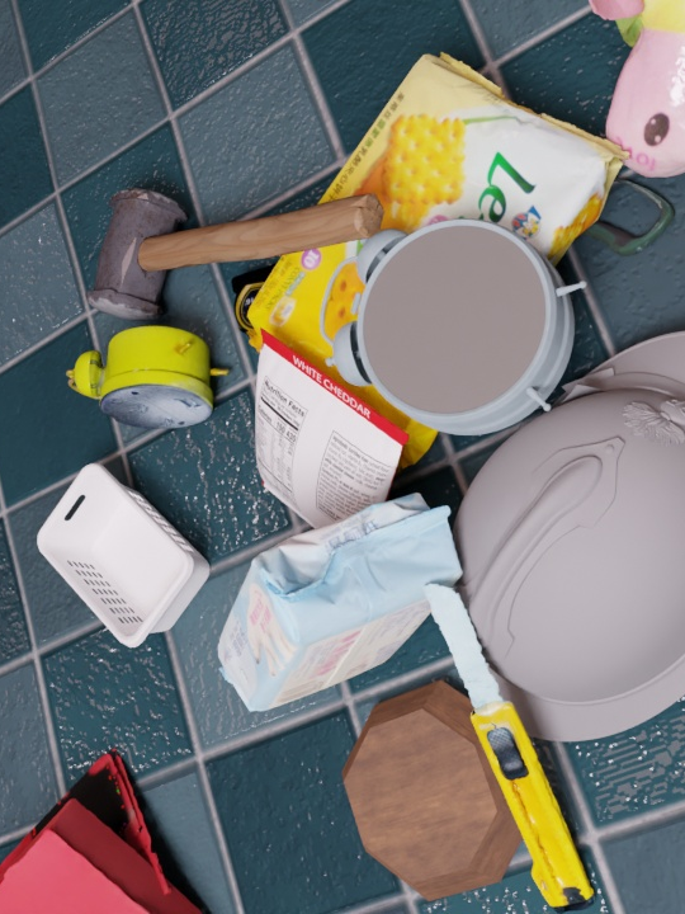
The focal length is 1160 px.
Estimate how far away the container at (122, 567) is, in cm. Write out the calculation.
Opposite edges: (60, 497), (180, 616)
Physical size: about 12.4 cm
Size in pixels = sqrt((180 - 60)^2 + (616 - 497)^2) = 169 px
Depth = focal length * physical size / size in pixels = 1160 * 12.4 / 169 = 85.1 cm
